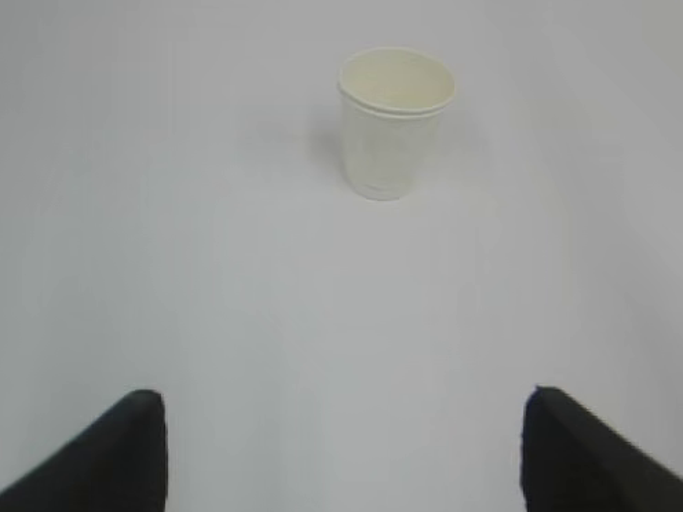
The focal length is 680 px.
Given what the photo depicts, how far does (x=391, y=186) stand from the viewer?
0.48 m

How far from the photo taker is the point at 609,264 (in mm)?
464

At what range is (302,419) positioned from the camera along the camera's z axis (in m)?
0.37

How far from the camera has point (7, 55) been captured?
55.6cm

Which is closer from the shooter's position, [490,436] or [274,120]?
[490,436]

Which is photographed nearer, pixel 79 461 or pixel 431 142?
pixel 79 461

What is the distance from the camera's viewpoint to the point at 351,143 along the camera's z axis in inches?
18.26

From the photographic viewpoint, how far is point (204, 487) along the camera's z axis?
0.34m

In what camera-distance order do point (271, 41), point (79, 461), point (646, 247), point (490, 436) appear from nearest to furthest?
point (79, 461)
point (490, 436)
point (646, 247)
point (271, 41)

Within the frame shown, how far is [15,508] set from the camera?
0.08 m

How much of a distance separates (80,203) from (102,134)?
0.233 feet

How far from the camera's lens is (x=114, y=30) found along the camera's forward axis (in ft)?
1.93

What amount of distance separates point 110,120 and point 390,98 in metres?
0.21

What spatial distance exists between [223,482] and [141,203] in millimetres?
209

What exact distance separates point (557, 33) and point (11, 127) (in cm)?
47.9

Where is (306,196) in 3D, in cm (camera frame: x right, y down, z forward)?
(-2.5, -4.3, 48.4)

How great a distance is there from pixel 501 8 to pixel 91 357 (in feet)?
1.65

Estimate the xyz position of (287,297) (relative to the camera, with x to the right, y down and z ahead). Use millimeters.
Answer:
(-34, 26, 426)

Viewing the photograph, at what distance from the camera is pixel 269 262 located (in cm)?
44.3

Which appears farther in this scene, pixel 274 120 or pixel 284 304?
pixel 274 120

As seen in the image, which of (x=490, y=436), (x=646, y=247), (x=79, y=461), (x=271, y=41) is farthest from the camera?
(x=271, y=41)

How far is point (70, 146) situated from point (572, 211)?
367mm

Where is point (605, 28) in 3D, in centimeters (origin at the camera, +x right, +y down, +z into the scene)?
(25.0, -21.6, 65.2)
